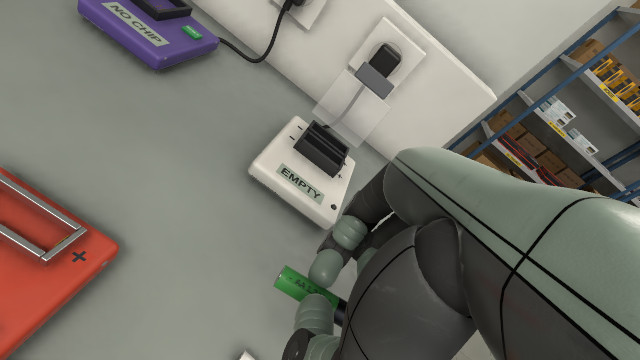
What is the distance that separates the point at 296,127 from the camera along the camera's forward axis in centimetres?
40.5

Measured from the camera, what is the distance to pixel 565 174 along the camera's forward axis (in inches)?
121.30

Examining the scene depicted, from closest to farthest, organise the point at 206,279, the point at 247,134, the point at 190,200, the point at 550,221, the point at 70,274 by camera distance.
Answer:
the point at 550,221 < the point at 70,274 < the point at 206,279 < the point at 190,200 < the point at 247,134

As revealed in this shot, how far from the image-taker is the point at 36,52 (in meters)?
0.278

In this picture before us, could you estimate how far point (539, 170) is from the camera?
299.1 cm

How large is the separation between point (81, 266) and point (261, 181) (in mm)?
173

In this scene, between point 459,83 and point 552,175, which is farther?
point 552,175

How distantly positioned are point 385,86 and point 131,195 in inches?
11.96

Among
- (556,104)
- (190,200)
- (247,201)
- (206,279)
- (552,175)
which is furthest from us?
(552,175)

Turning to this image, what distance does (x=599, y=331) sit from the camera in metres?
0.051

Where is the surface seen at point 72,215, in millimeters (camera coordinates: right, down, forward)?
(-155, 22, 194)

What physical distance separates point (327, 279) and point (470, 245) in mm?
117

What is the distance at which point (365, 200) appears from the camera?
177 mm

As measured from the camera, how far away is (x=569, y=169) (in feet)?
9.996

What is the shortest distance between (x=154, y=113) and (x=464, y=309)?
32.5 cm

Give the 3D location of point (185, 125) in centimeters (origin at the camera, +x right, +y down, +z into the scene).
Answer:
(-14.2, -5.8, 32.8)

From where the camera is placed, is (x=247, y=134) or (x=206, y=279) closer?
(x=206, y=279)

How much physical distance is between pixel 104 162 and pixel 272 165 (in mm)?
147

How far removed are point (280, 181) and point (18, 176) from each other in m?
0.198

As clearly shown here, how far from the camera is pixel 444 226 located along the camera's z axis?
0.296 ft

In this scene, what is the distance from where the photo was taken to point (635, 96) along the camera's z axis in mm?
2428

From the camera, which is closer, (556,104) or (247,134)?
(247,134)

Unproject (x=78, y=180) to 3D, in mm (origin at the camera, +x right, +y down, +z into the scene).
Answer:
(-179, 0, 231)
